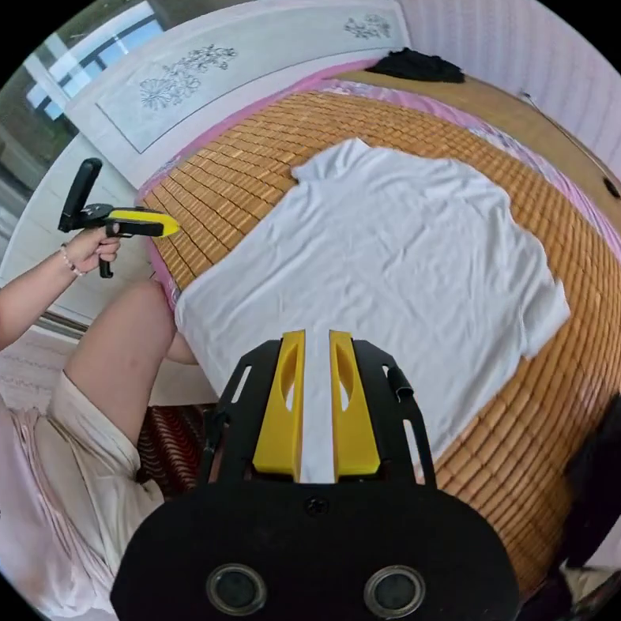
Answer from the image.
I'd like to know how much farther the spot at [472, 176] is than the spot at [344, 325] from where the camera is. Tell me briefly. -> The gap is 4.6 centimeters.
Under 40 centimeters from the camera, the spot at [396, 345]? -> yes
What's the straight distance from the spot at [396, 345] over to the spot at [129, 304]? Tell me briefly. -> approx 49.0 centimeters
